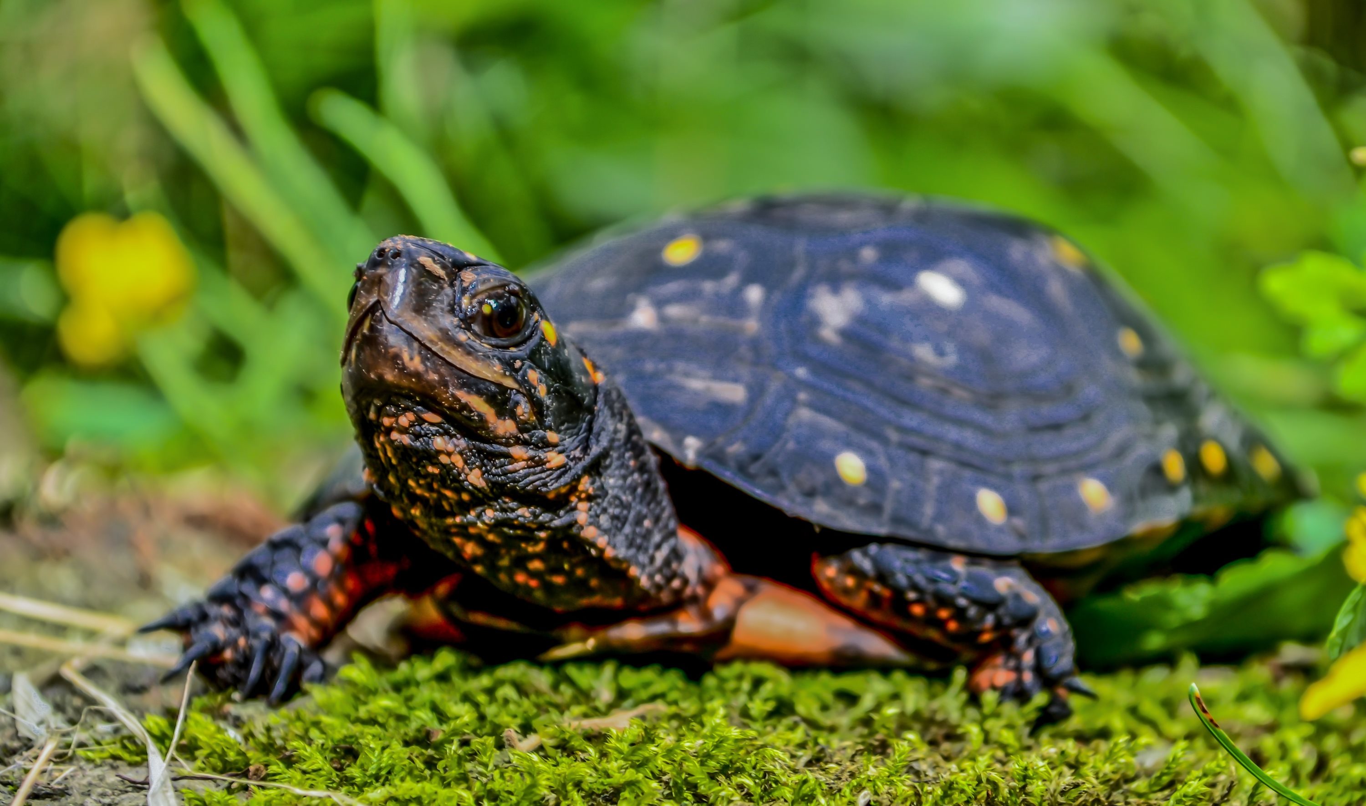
> So how far away from us is the turtle at (753, 447) in this picture in cm? Answer in a sentence.
The turtle at (753, 447) is at a depth of 15 cm.
> Along the viewing direction, how far away is the spot at pixel (723, 631) in cm? Answer in a sentence.
Along the camera's viewing axis, the spot at pixel (723, 631) is 15 cm out.
> How far off is the spot at pixel (253, 681) from whoever took this picture in cm? Answer in a sentence.
Looking through the camera, the spot at pixel (253, 681) is about 14 cm away.
